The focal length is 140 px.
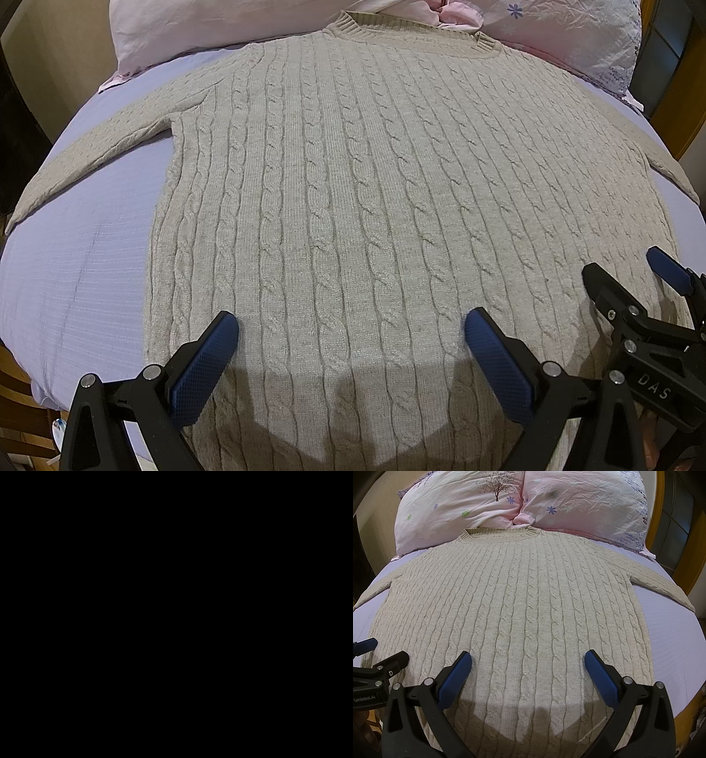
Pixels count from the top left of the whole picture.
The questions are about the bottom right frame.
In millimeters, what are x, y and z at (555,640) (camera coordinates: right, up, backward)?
(23, -20, -110)

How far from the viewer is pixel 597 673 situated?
0.258 feet

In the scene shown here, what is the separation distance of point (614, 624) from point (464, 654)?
0.138 meters

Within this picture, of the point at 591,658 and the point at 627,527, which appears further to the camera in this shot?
the point at 627,527

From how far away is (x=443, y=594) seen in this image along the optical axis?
15.1 cm

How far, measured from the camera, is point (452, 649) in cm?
10.5

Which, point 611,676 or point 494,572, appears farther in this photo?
point 494,572

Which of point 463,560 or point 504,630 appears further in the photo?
point 463,560

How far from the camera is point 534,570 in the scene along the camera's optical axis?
0.564 feet

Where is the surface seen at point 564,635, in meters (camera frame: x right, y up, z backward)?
(0.031, -0.016, -0.113)

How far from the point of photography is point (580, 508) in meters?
0.256

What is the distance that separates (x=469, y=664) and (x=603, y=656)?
110 millimetres

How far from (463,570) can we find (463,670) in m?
0.156

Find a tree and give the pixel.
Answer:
(497,486)

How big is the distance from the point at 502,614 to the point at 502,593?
31mm

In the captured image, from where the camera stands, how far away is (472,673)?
93 mm

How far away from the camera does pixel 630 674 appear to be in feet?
0.283

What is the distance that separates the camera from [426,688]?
0.050m
